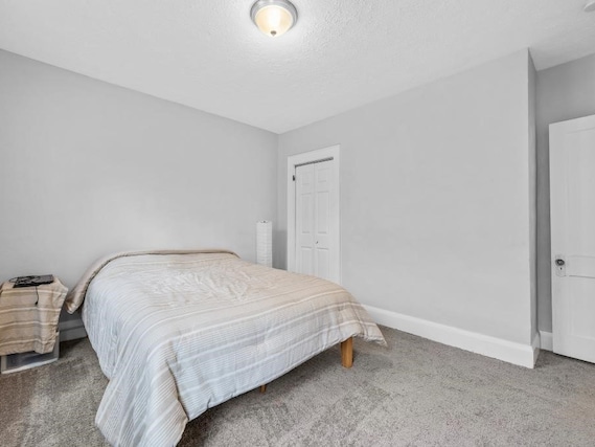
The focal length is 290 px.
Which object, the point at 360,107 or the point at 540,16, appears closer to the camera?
the point at 540,16

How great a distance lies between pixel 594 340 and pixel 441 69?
261 cm

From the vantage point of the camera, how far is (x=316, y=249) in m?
4.08

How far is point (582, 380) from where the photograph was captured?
2.19 metres

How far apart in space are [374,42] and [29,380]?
11.8 ft

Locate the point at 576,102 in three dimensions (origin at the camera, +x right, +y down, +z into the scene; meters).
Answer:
(2.42, -1.05, 2.62)

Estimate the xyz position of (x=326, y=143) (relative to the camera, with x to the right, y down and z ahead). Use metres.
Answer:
(0.39, -1.08, 3.91)

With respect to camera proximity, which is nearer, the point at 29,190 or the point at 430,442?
the point at 430,442

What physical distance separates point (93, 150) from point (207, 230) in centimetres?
151

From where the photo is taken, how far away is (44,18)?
2.00 metres

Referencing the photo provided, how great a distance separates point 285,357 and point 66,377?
167 centimetres

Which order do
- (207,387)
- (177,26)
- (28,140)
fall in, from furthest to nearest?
(28,140), (177,26), (207,387)

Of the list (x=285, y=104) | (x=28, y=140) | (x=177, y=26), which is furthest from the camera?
(x=285, y=104)

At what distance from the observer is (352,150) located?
142 inches

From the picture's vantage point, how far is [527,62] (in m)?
2.43

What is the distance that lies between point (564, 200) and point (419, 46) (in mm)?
1783

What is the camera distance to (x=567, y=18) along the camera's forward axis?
2.11 meters

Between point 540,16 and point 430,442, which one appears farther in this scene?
point 540,16

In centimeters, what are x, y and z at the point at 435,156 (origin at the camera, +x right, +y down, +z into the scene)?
(138, -67, 295)

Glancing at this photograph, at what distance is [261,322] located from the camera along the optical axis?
1642 mm

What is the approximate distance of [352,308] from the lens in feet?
7.46

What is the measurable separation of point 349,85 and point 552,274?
8.38 feet

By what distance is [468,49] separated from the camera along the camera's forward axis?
96.3 inches
